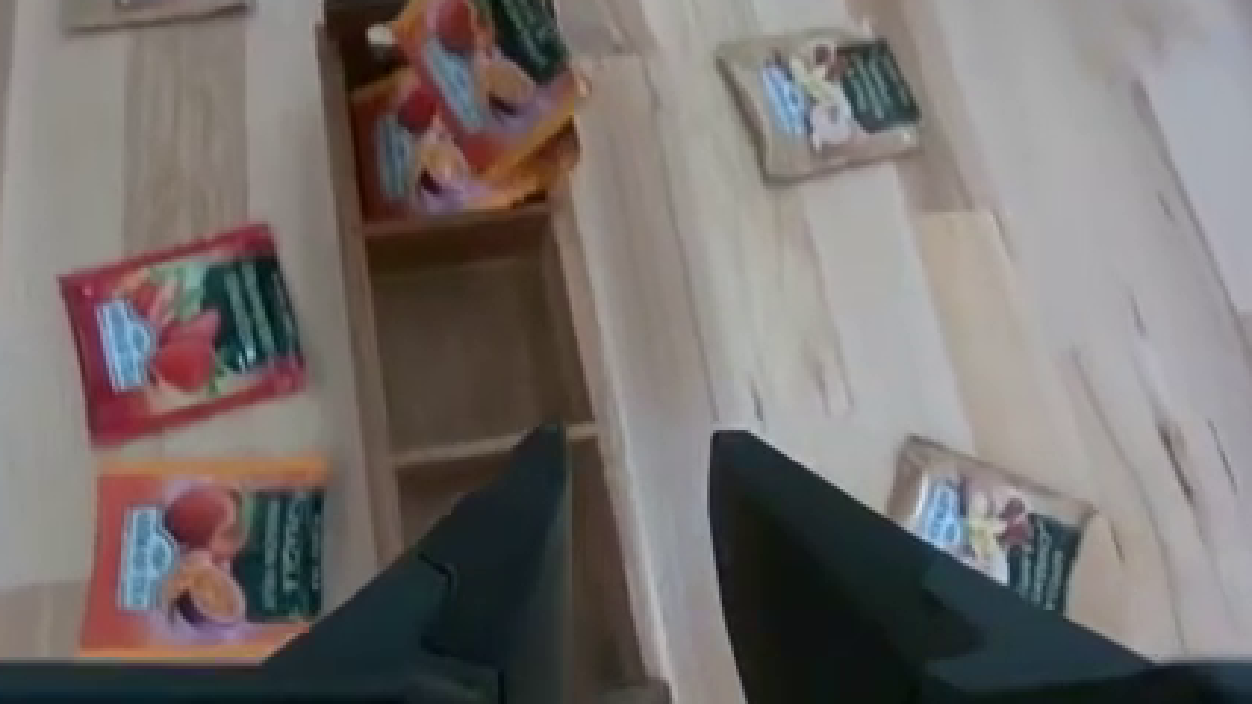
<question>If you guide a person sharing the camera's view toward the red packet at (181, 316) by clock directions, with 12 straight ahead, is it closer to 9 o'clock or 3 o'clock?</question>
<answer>9 o'clock</answer>
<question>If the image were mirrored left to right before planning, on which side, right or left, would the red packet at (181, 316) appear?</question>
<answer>right</answer>
